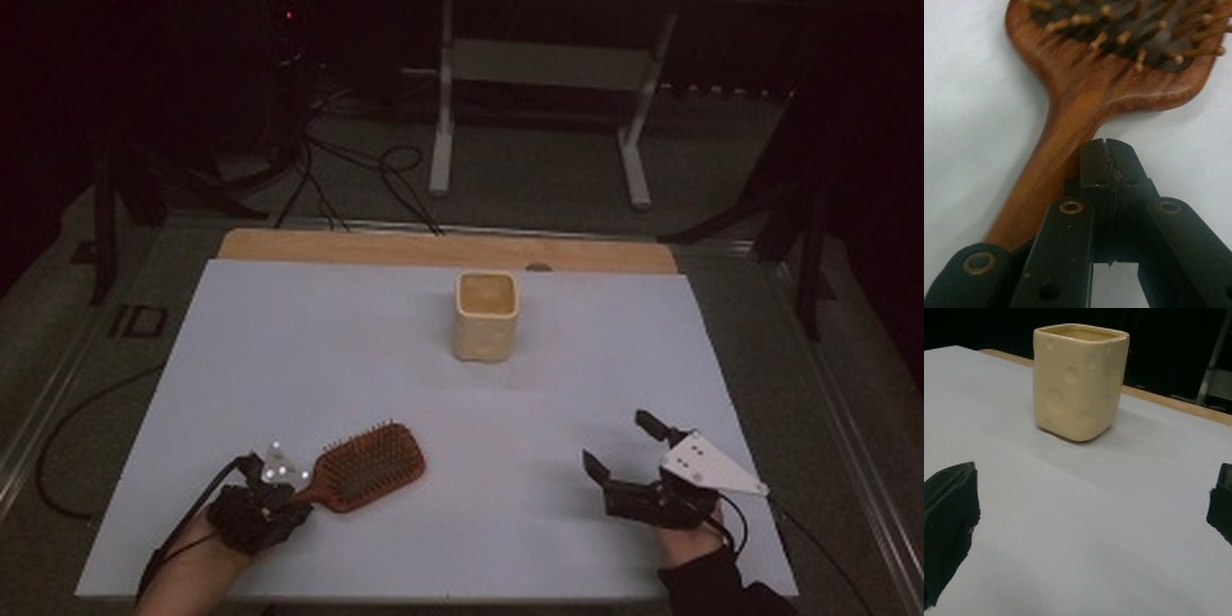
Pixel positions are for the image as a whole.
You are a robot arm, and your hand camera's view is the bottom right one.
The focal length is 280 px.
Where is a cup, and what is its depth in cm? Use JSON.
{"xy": [1081, 380], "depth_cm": 27.0}
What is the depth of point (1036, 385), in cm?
30.4
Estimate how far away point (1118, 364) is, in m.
0.288
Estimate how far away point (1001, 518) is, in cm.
21.7
